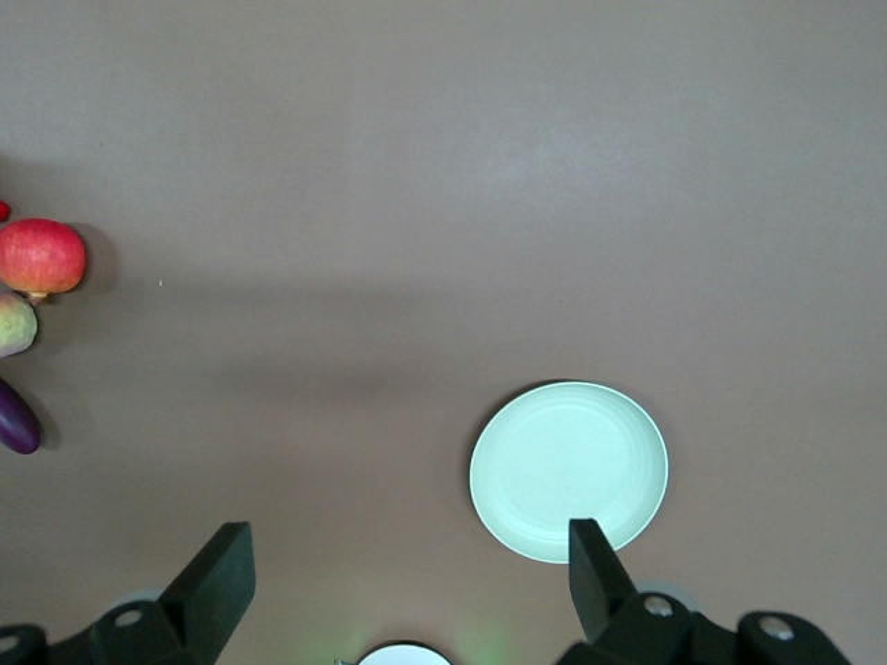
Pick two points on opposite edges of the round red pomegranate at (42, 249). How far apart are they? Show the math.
True size ≈ 8.0 cm
Edges: (42, 219), (42, 298)
Size in pixels = 298 - 219 = 79 px
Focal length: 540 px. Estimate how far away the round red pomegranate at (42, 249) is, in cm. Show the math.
Depth = focal length * true size / size in pixels = 540 * 8.0 / 79 = 54.7 cm
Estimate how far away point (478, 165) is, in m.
0.557
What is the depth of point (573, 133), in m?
0.548
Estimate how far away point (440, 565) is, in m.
0.664
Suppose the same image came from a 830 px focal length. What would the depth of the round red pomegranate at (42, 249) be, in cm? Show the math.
Depth = focal length * true size / size in pixels = 830 * 8.0 / 79 = 84.1 cm
